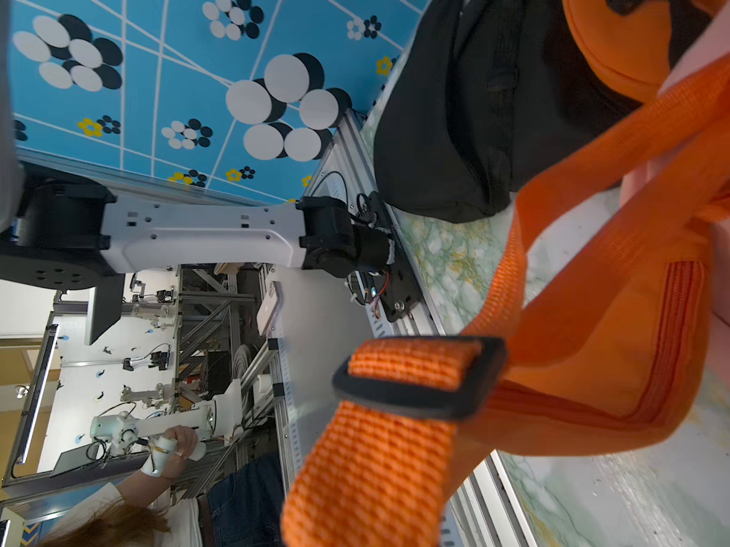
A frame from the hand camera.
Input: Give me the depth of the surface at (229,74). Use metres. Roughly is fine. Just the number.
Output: 0.51
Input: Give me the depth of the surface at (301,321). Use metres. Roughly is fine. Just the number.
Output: 0.67
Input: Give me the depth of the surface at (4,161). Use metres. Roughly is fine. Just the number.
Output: 0.21
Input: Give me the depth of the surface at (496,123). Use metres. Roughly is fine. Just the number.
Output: 0.31
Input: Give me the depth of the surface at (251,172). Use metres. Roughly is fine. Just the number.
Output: 0.66
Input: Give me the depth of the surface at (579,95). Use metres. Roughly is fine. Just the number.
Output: 0.25
